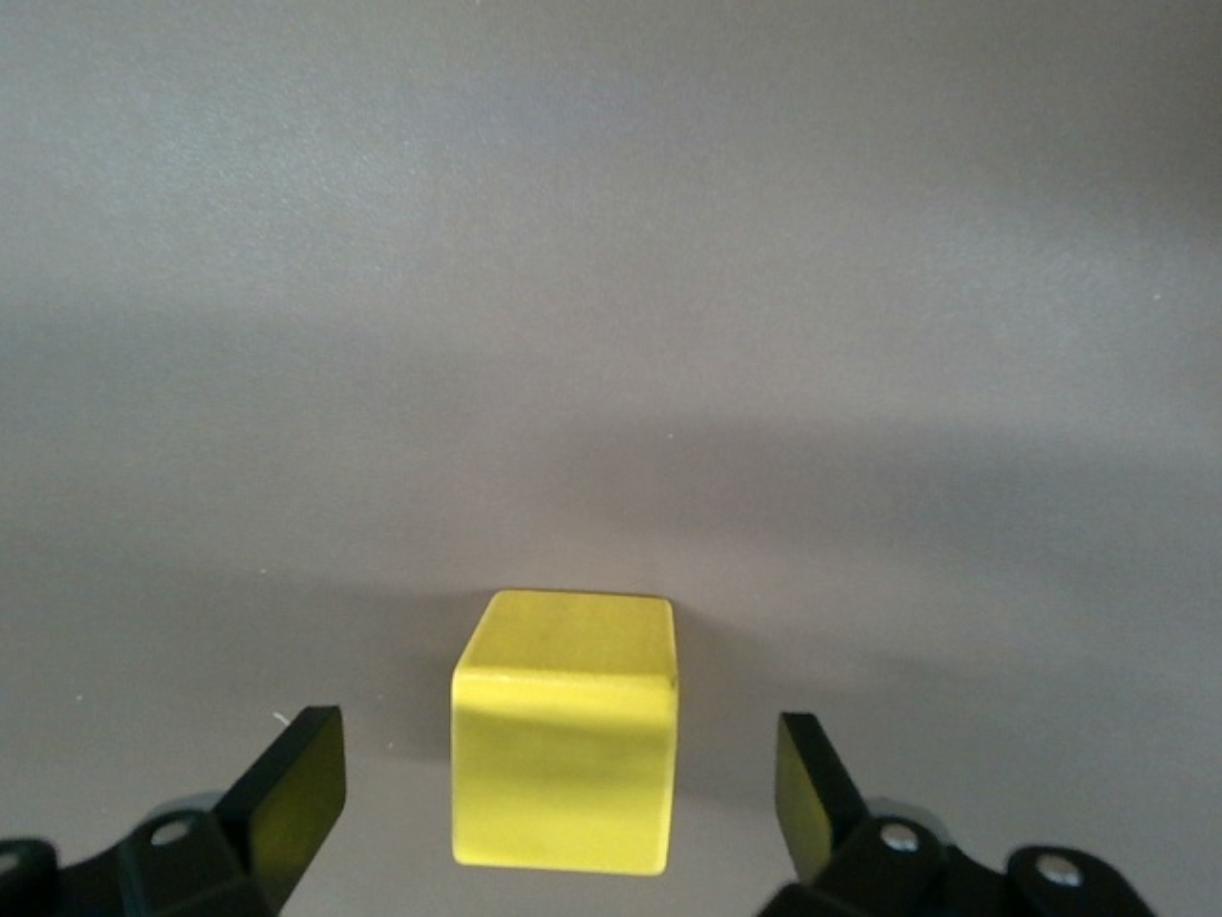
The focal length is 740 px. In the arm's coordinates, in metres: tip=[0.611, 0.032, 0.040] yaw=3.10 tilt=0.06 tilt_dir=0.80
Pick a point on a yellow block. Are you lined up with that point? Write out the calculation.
Yellow block: at (566, 732)
Spot straight below the gripper: (567, 730)
Offset right in the image ≈ 0.000 m
Offset up in the image ≈ 0.002 m
Image right, in the arm's axes = (cos(yaw), sin(yaw)) = (cos(3.10), sin(3.10)) = (-0.999, 0.042)
Image up, in the arm's axes = (-sin(yaw), cos(yaw)) = (-0.042, -0.999)
Move = offset right · image right + offset up · image up = 0.000 · (-0.999, 0.042) + 0.002 · (-0.042, -0.999) = (0.000, -0.002) m
Goal = tip + move = (0.611, 0.032) + (0.000, -0.002) = (0.611, 0.030) m
Distance to move = √(0.000² + (-0.002)²) = 0.002 m
Lined up (within 0.02 m)? 0.002 < 0.02, so yes
